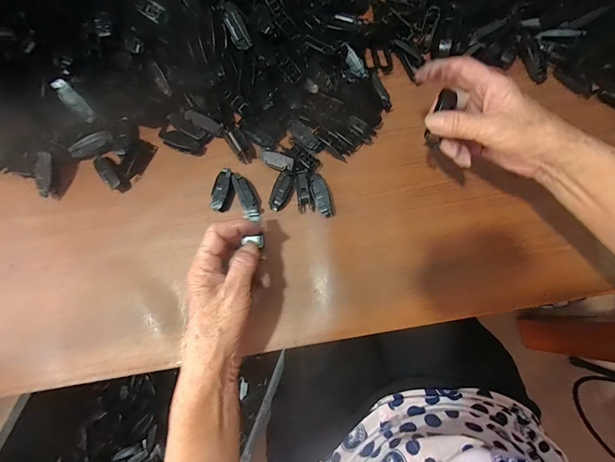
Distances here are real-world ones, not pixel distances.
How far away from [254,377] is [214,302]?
1.908ft

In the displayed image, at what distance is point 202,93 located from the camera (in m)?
0.370

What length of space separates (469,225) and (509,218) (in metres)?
0.046

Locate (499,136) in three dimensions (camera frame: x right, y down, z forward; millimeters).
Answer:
(162, -80, 275)

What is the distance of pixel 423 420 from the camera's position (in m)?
0.361

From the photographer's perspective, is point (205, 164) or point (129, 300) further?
point (205, 164)

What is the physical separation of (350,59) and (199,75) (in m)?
0.180

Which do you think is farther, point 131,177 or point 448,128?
point 131,177

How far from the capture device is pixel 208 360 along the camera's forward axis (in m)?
0.248

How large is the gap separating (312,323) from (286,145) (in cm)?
20.5

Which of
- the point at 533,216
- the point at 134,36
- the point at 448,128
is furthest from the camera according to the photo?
the point at 533,216

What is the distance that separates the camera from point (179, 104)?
0.372 metres

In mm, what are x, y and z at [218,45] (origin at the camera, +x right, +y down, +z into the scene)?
(-96, -201, 352)

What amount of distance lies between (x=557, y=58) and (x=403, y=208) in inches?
11.39

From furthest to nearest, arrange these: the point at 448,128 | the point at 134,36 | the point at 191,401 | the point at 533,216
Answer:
the point at 533,216
the point at 134,36
the point at 448,128
the point at 191,401

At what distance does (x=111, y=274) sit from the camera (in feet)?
1.150

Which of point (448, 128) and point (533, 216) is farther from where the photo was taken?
point (533, 216)

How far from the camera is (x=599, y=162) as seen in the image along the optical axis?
26.1cm

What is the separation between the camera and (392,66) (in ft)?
1.383

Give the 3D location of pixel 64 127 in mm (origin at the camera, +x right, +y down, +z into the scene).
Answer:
(-271, -115, 361)

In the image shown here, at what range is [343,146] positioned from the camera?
37.9 cm

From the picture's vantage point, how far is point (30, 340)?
0.331m

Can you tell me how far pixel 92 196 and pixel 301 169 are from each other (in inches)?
9.47
